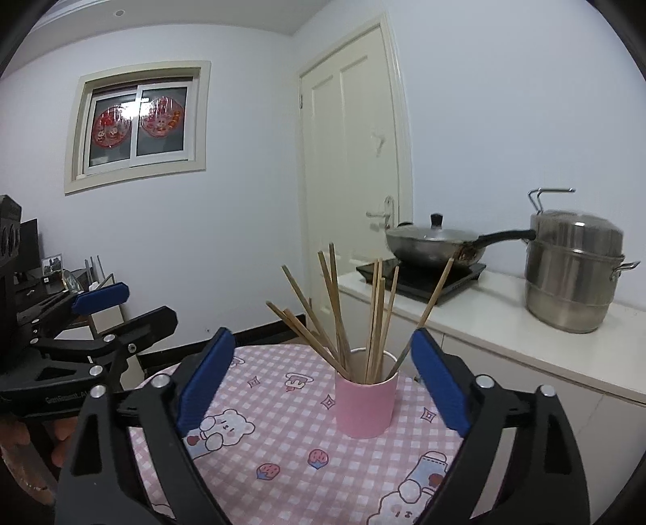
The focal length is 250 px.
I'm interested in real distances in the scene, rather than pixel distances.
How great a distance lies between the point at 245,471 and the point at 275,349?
299mm

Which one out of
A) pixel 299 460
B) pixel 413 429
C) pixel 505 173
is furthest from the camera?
pixel 505 173

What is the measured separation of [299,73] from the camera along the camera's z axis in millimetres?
1461

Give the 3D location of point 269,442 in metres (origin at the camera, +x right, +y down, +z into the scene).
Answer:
(-0.071, 0.242, 0.269)

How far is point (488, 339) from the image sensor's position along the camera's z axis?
362mm

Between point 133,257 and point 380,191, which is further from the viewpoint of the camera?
point 133,257

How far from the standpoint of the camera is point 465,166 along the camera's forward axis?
0.758 meters

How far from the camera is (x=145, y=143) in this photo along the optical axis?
120.3 centimetres

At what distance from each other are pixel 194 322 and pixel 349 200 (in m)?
1.284

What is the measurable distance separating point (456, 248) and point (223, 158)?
58.16 inches

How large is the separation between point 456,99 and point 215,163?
1.409 metres

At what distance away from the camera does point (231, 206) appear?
1541 mm

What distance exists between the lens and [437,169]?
0.861m

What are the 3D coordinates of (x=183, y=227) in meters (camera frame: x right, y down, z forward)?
(-0.876, -0.230, 1.395)

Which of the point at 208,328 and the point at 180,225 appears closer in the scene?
the point at 180,225

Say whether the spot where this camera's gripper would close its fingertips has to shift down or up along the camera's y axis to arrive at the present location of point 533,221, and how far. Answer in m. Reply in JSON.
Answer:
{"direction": "up", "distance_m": 0.134}

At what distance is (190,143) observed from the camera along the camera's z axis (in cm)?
136.9

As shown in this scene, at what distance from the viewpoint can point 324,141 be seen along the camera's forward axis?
55.95 inches

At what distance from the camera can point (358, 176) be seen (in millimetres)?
1242

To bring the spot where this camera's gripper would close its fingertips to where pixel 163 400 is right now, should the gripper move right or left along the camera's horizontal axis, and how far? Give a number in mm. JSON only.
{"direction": "left", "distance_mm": 51}

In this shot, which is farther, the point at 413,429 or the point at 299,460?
the point at 413,429

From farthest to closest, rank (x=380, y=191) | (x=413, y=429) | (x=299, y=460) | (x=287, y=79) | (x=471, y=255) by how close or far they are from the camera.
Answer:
1. (x=287, y=79)
2. (x=380, y=191)
3. (x=471, y=255)
4. (x=413, y=429)
5. (x=299, y=460)

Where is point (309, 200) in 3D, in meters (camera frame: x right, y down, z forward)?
(-0.084, -0.426, 1.665)

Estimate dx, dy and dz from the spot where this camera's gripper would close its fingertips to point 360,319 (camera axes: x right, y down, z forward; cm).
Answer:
(10.2, 11.4, 52.4)

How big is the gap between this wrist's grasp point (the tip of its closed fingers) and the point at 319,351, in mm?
132

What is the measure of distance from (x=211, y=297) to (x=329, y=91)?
60.88 inches

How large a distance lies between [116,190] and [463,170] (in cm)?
182.9
